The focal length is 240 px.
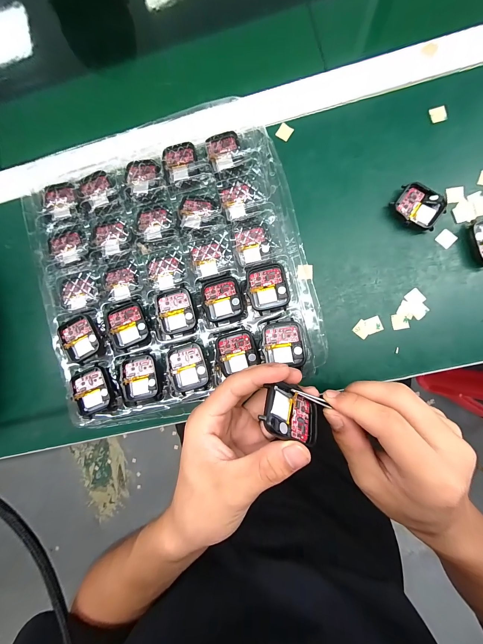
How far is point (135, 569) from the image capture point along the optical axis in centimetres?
20.9

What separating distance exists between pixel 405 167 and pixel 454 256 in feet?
0.343

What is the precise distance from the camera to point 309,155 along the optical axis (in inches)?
10.17

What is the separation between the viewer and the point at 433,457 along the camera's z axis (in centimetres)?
14.1

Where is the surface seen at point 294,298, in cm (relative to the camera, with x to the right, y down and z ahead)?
(5.2, -2.3, 23.4)

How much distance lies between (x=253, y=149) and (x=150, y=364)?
0.803 feet

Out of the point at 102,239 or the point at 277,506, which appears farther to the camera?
the point at 277,506

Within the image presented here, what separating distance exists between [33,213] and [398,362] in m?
0.417

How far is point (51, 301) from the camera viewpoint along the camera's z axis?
0.257 meters

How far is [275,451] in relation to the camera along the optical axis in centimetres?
15.2

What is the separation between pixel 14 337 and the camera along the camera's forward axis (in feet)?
0.917

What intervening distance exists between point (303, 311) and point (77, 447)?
3.767ft

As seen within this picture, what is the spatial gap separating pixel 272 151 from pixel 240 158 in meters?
0.036

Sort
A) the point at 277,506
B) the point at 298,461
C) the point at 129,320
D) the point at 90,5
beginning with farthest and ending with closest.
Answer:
the point at 90,5, the point at 277,506, the point at 129,320, the point at 298,461

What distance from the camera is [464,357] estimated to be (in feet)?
0.766

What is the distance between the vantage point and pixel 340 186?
250 mm

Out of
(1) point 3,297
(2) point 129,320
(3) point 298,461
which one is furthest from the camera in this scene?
(1) point 3,297

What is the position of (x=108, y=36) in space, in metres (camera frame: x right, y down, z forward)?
(-0.361, -0.776, 0.645)

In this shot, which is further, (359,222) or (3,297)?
(3,297)

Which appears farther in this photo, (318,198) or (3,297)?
(3,297)

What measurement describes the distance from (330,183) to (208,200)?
0.428ft

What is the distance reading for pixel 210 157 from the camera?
0.252 m

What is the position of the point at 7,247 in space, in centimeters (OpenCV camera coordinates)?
(-28.8, -9.2, 29.2)
